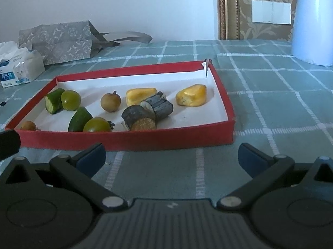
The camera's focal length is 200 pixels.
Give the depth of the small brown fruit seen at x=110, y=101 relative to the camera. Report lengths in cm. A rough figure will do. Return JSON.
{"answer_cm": 29}
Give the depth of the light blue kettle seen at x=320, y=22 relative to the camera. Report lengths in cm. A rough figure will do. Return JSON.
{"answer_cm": 39}
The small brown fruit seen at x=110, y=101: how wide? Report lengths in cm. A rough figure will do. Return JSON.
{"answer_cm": 3}
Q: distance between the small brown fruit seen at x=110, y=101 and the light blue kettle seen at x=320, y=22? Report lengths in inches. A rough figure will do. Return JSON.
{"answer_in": 21}
